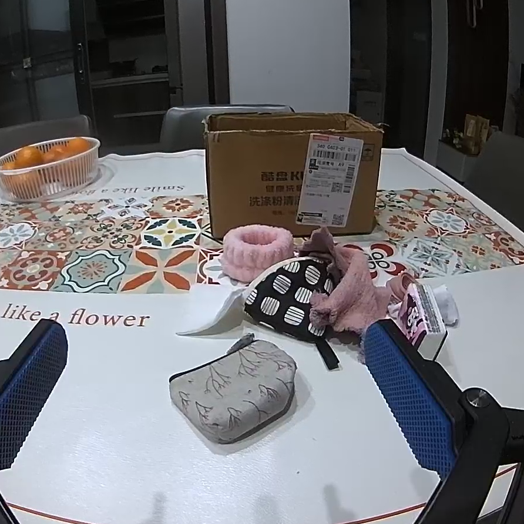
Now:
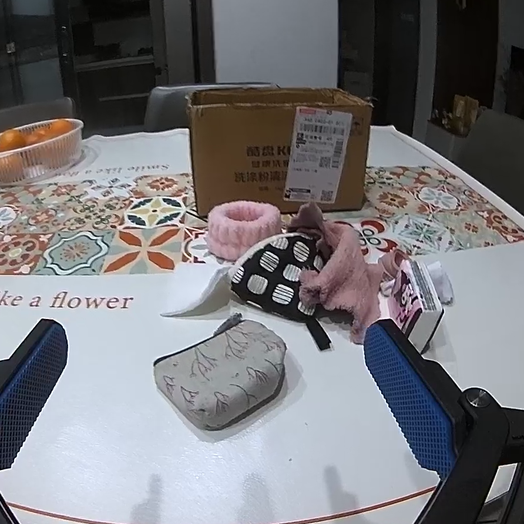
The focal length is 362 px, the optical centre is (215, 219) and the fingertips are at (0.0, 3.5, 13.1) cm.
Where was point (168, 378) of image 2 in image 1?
[184, 393]
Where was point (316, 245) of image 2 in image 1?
[327, 269]
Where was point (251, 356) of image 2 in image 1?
[263, 374]
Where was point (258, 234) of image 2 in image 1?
[271, 258]
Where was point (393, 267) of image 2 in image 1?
[400, 290]
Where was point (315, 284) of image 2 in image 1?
[325, 306]
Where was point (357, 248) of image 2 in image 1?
[366, 272]
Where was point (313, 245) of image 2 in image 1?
[324, 269]
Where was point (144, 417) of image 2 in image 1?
[158, 430]
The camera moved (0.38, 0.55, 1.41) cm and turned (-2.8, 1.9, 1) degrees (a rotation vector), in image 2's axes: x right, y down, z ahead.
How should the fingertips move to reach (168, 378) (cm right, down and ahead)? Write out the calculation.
Same point in image 1: (184, 393)
Lens distortion: too large to triangulate
Depth ≈ 24.9 cm
Right of the camera ≈ -3.5 cm
Down from the camera ≈ 11.8 cm
From the fingertips = (right, down, depth) - fingertips = (-3.5, 11.8, 24.9) - (0.0, 3.5, 13.1) = (-3.5, 8.3, 11.8) cm
Between the fingers? no
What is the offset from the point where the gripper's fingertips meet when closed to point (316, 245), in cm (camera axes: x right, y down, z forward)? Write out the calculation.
Same point in image 1: (327, 269)
Lens distortion: small
Corrected for the turn = (327, 269) rotated by (2.8, -1.9, -1) degrees = (314, 249)
Disparity in y = 249 - 245 = 4 px, too small to triangulate
Depth ≈ 33.3 cm
Right of the camera ≈ 9.6 cm
Down from the camera ≈ 2.5 cm
From the fingertips = (right, down, depth) - fingertips = (9.6, 2.5, 33.3) - (0.0, 3.5, 13.1) = (9.6, -1.0, 20.2) cm
Between the fingers? no
